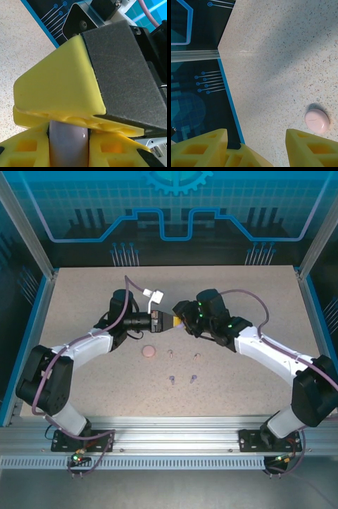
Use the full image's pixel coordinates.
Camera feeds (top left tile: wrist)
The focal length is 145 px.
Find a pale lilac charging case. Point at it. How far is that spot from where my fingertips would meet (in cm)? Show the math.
Where the fingertips would meet: at (69, 131), depth ~ 9.3 cm
Pale lilac charging case: at (68, 146), depth ~ 6.6 cm
Forward = object depth - fingertip depth = 6.6 - 9.3 = -2.7 cm
Right of the fingertips ~ -0.1 cm
Down from the fingertips ~ -0.3 cm
Distance = sqrt(forward**2 + right**2 + down**2) = sqrt((-2.7)**2 + (-0.1)**2 + (-0.3)**2) = 2.7 cm
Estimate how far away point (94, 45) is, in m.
0.06
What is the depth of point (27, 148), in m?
0.07
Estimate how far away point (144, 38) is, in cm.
9.4
